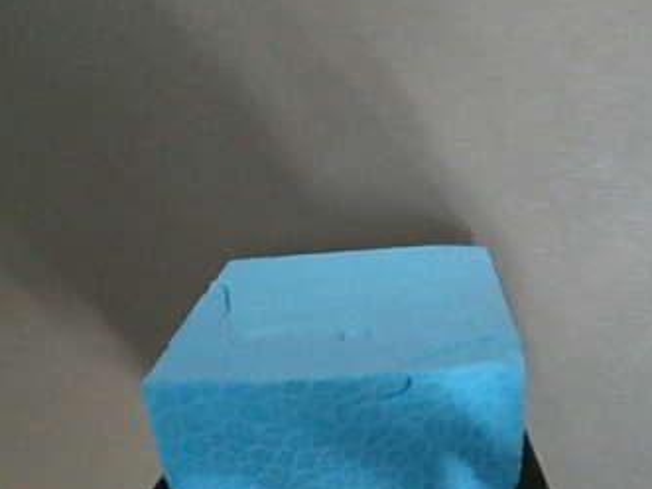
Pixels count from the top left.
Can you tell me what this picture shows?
It's a close-up of a light blue, foam-like block with a pebbly pattern on one side, in front of a plain greyish-brown surface with a soft shadow.

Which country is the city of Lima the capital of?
Lima is the capital of Peru.

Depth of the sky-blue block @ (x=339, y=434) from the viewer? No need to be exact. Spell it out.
One hundred twenty-nine millimetres.

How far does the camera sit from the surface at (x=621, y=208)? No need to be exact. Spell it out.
One hundred seventy-three millimetres.

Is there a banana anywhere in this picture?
No, there isn't a banana in view.

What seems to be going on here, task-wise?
Possibly handling a foam-like block

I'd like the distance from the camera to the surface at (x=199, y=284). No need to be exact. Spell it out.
One hundred eighty-eight millimetres.

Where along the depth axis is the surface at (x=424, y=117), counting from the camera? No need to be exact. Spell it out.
One hundred seventy-three millimetres.

